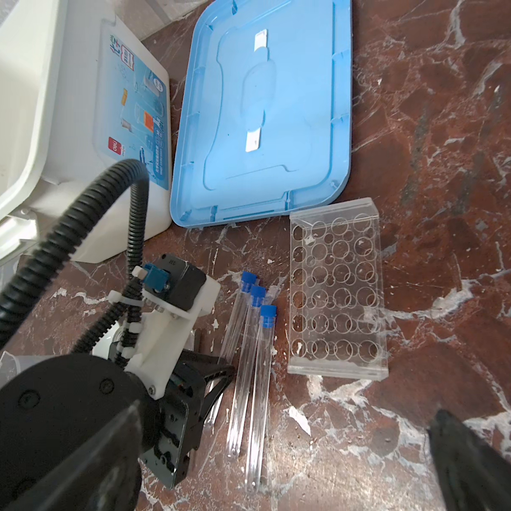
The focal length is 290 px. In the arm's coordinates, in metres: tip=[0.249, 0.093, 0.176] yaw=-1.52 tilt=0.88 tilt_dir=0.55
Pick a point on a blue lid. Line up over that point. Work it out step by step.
Blue lid: pixel (264, 133)
Spot straight below the gripper: (377, 376)
Error right in the image ≈ -0.110 m
Error up in the image ≈ 0.251 m
Image right, in the arm's axes = (cos(yaw), sin(yaw)) = (cos(-1.52), sin(-1.52)) = (0.051, -0.999)
Image up, in the arm's axes = (-sin(yaw), cos(yaw)) = (0.999, 0.051)
Move = error right × image right + error up × image up = -0.110 × (0.051, -0.999) + 0.251 × (0.999, 0.051) = (0.245, 0.123) m
Goal = tip + move = (0.249, 0.093) + (0.245, 0.123) = (0.494, 0.216) m
Length of the move = √(0.245² + 0.123²) = 0.274 m
Already lined up (within 0.02 m)? 0.274 ≥ 0.02, so no
